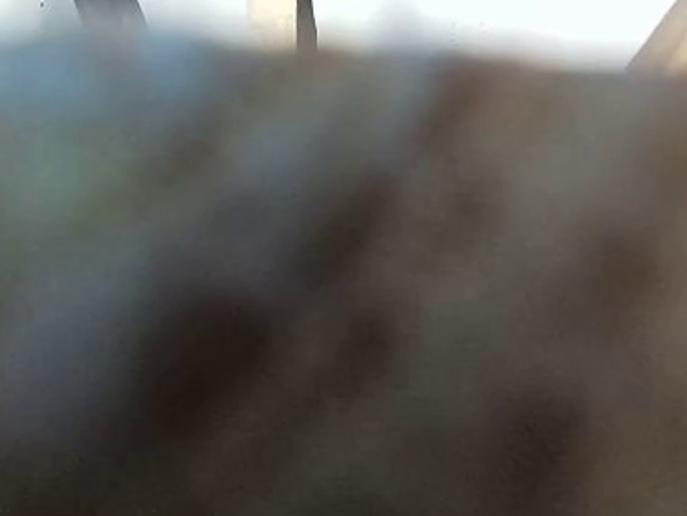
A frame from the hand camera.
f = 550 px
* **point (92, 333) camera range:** 6.8 centimeters.
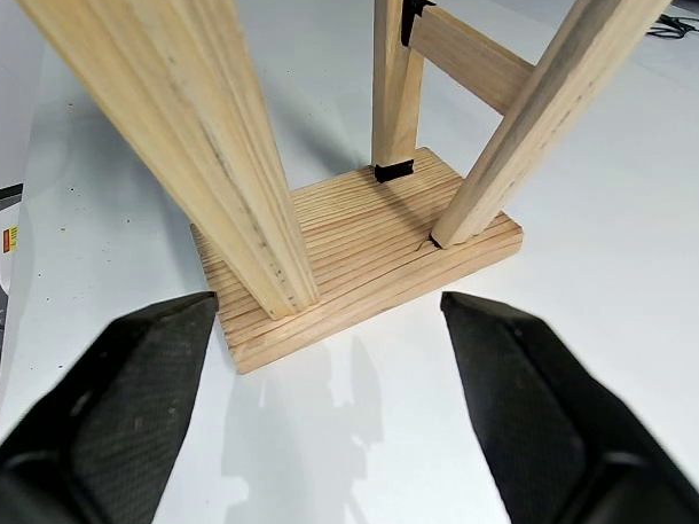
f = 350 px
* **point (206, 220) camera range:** 12.5 centimeters.
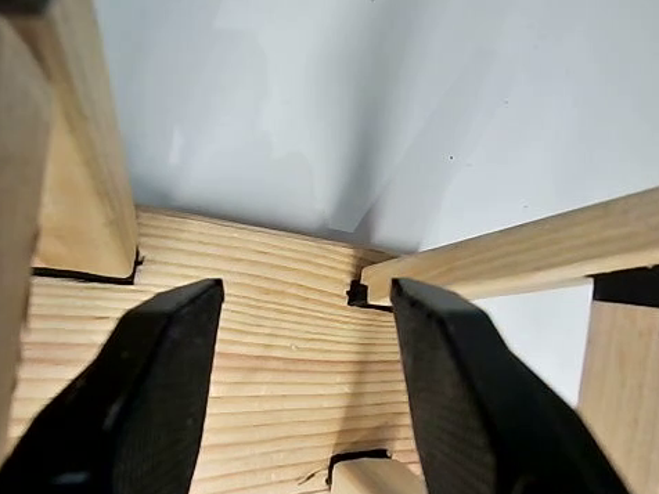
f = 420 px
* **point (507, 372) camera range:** 6.4 centimeters.
